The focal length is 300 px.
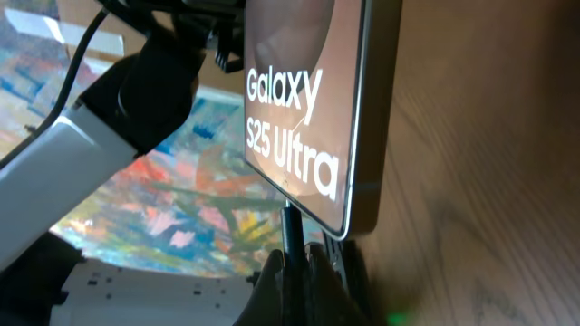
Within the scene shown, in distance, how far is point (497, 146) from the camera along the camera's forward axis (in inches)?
10.39

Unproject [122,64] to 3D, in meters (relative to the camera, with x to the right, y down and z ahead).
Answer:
(-0.113, -0.066, 0.200)

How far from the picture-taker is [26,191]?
0.216m

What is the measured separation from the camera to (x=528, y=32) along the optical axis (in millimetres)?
257

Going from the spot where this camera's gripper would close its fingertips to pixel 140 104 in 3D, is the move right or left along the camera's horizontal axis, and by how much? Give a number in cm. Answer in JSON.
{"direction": "left", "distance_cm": 10.0}

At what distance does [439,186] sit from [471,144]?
0.057 meters

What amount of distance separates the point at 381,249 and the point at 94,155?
351 millimetres

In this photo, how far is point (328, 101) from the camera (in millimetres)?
61

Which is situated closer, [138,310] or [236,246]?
[138,310]

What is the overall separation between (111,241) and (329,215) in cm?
148.7

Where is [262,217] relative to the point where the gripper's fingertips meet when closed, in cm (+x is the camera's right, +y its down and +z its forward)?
(-10.1, 19.8, 112.0)

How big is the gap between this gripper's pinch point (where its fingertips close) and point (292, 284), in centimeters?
1.2

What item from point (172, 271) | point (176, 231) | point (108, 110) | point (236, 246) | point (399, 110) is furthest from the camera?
point (172, 271)

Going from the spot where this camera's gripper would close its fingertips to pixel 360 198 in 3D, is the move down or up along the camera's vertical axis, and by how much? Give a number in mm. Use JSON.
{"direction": "up", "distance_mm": 27}

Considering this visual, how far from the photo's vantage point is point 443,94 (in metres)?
0.340

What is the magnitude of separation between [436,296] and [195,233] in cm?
113.0

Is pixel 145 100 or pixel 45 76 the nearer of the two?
pixel 145 100

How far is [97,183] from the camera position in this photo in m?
0.231

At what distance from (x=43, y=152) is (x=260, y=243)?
121.1 cm

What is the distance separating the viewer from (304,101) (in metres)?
0.071

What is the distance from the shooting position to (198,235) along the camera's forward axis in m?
1.283

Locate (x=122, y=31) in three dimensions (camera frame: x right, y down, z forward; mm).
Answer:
(-372, -295, 660)

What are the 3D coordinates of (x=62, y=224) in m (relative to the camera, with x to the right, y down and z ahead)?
(-0.914, 0.256, 1.188)

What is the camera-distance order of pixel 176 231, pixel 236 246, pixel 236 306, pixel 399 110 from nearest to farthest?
1. pixel 236 306
2. pixel 399 110
3. pixel 176 231
4. pixel 236 246

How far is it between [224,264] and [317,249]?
1.507 metres

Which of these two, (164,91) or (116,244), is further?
(116,244)

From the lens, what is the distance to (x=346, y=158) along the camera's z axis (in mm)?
57
